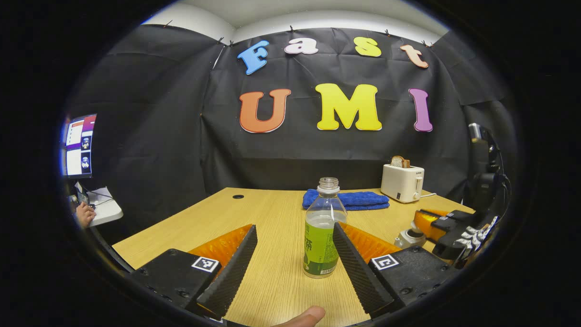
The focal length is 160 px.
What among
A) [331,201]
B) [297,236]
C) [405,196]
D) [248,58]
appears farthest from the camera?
[248,58]

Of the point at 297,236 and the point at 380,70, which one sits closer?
the point at 297,236

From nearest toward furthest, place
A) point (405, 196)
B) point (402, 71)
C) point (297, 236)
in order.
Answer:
point (297, 236) → point (405, 196) → point (402, 71)

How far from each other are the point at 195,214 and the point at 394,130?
3.013ft

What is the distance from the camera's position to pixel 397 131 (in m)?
0.599

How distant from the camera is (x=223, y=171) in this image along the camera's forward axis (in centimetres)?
75.7

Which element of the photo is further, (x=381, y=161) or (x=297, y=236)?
(x=381, y=161)

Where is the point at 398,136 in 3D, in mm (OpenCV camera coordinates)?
(527, -148, 602)

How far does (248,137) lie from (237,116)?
0.154 m

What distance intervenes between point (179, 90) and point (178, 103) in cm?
9.3

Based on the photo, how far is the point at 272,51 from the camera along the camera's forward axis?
0.689m

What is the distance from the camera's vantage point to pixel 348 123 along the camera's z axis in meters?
0.632

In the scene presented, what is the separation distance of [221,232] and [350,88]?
2.696 ft

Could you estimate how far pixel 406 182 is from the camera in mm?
444

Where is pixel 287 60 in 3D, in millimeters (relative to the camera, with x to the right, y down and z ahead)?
(-19, -651, 670)

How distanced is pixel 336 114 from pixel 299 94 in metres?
0.211

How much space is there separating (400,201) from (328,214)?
0.507 metres

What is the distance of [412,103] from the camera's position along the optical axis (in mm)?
567

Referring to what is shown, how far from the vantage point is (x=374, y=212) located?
0.428 metres

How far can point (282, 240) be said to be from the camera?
317 mm

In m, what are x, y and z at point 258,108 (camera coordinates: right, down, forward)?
(-0.160, -0.316, 0.714)

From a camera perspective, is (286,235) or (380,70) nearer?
(286,235)

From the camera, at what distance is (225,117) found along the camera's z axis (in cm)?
74.3
